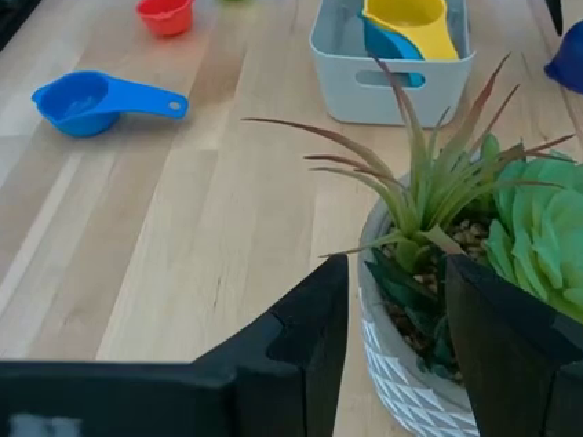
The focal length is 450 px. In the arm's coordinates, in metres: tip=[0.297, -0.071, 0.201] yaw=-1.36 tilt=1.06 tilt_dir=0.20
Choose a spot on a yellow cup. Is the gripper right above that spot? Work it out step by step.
Yellow cup: pixel (408, 17)
Going straight down, the gripper lands: below the picture
Error right in the picture ~ 0.045 m
Error up in the picture ~ 0.369 m
Picture right, in the arm's axes = (cos(yaw), sin(yaw)) = (cos(-1.36), sin(-1.36)) = (0.209, -0.978)
Picture up, in the arm's axes = (-sin(yaw), cos(yaw)) = (0.978, 0.209)
Move = error right * picture right + error up * picture up = 0.045 * (0.209, -0.978) + 0.369 * (0.978, 0.209) = (0.370, 0.033) m
Target = tip + move = (0.297, -0.071) + (0.370, 0.033) = (0.667, -0.038) m
Length of the move = sqrt(0.370**2 + 0.033**2) = 0.371 m
Lined up (within 0.02 m)? 0.371 >= 0.02, so no
